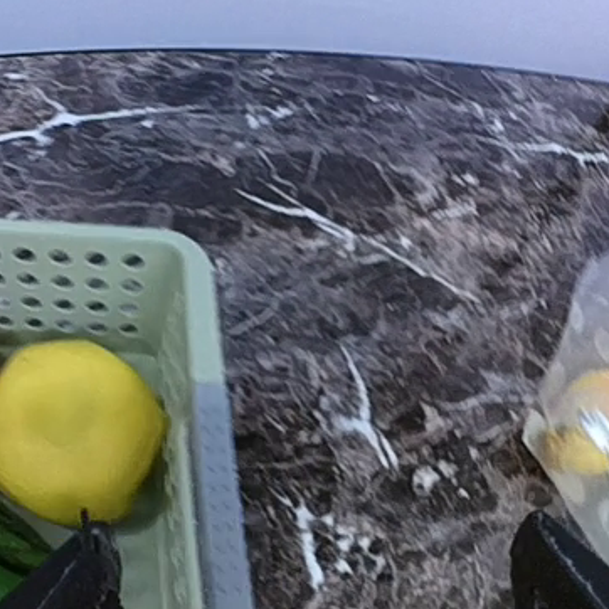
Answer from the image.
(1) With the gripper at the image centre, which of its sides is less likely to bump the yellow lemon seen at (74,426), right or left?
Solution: right
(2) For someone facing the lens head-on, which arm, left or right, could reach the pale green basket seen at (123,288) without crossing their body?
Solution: right
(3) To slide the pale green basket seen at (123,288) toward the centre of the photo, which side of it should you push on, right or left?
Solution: left
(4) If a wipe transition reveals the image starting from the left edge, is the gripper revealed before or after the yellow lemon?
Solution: after
